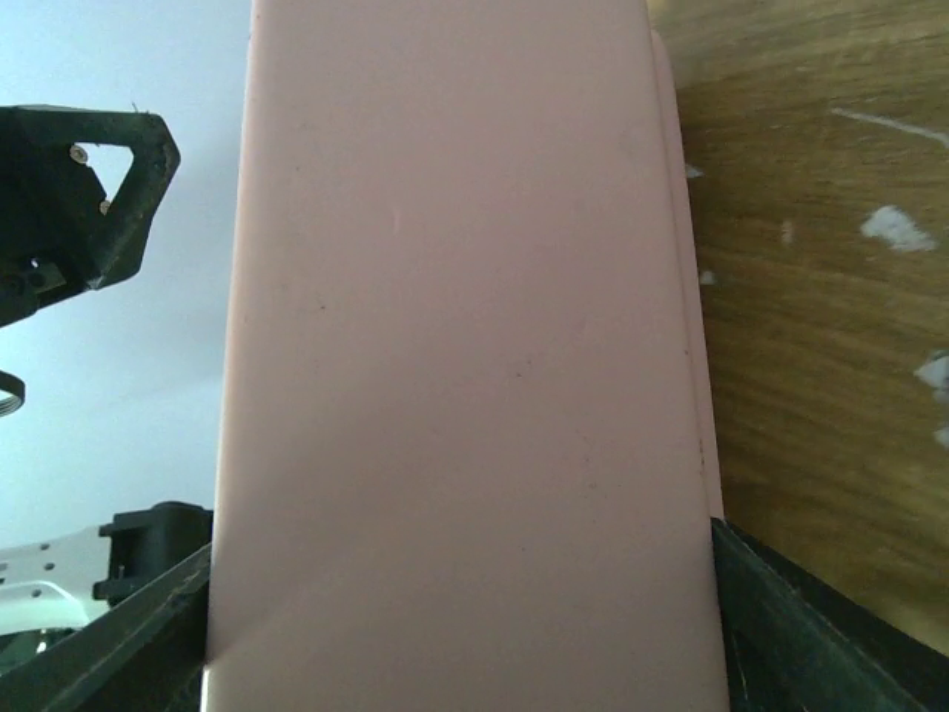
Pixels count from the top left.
The plain pale pink case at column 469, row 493 sits 0.079 meters from the camera.
In the plane normal to the approach direction, the tool must move to align with the plain pale pink case by 0.002 meters to the left and 0.021 meters up.
